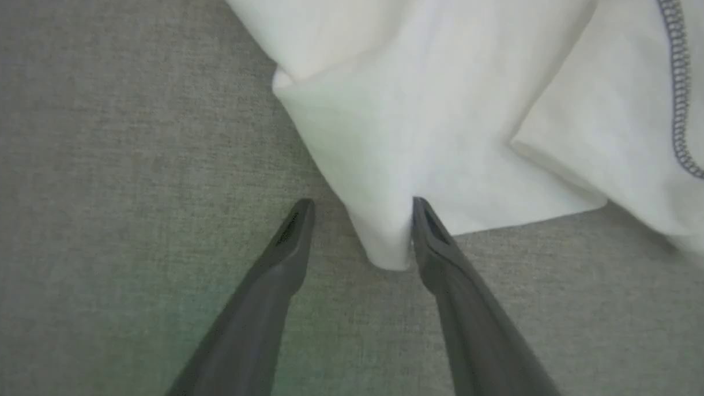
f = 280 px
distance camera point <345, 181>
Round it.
10 centimetres
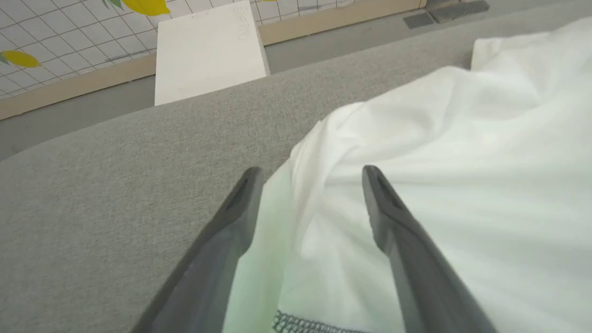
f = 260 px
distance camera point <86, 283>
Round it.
15 centimetres
